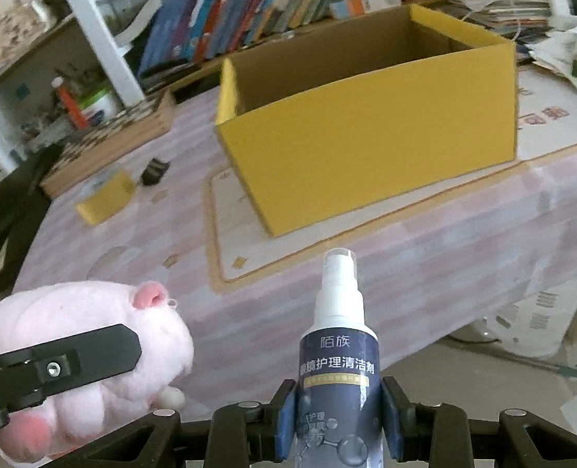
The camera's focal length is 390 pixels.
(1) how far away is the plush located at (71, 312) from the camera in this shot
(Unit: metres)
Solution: Around 0.135 m.
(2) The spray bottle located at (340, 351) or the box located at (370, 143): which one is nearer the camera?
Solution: The spray bottle is the nearer one.
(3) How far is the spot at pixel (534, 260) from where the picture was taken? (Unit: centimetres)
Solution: Roughly 34.1 cm.
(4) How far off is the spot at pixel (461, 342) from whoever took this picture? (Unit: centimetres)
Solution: Close to 97.2 cm.
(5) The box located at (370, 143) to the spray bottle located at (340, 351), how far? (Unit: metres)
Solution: They're about 0.207 m apart.
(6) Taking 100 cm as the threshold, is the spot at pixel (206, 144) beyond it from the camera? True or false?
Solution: False
